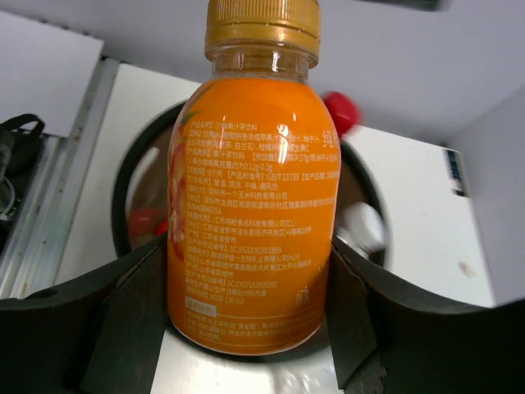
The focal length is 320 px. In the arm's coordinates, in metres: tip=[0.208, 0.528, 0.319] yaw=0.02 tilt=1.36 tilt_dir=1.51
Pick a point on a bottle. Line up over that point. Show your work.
Bottle: at (254, 160)
Where the gripper would land: (249, 237)
Gap right in the image ≈ -0.017 m
Gap up in the image ≈ 0.002 m
Image right, in the arm's axes = (cos(yaw), sin(yaw)) = (cos(0.02), sin(0.02)) = (1.000, 0.020)
Image up, in the arm's axes = (-sin(yaw), cos(yaw)) = (-0.020, 1.000)
Move = gap right · image right + gap up · image up = -0.017 · (1.000, 0.020) + 0.002 · (-0.020, 1.000) = (-0.017, 0.002) m
Goal = tip + move = (0.208, 0.528) + (-0.017, 0.002) = (0.191, 0.530) m
Length of the move = √((-0.017)² + 0.002²) = 0.017 m
Already lined up (within 0.02 m)? 0.017 < 0.02, so yes
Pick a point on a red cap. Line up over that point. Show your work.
Red cap: at (343, 111)
Where the gripper would land: (249, 237)
Gap right in the image ≈ 0.067 m
Gap up in the image ≈ 0.102 m
Image right, in the arm's axes = (cos(yaw), sin(yaw)) = (cos(0.02), sin(0.02)) = (1.000, 0.020)
Image up, in the arm's axes = (-sin(yaw), cos(yaw)) = (-0.020, 1.000)
Move = gap right · image right + gap up · image up = 0.067 · (1.000, 0.020) + 0.102 · (-0.020, 1.000) = (0.065, 0.103) m
Goal = tip + move = (0.208, 0.528) + (0.065, 0.103) = (0.273, 0.631) m
Length of the move = √(0.065² + 0.103²) = 0.122 m
Already lined up (within 0.02 m)? 0.122 ≥ 0.02, so no
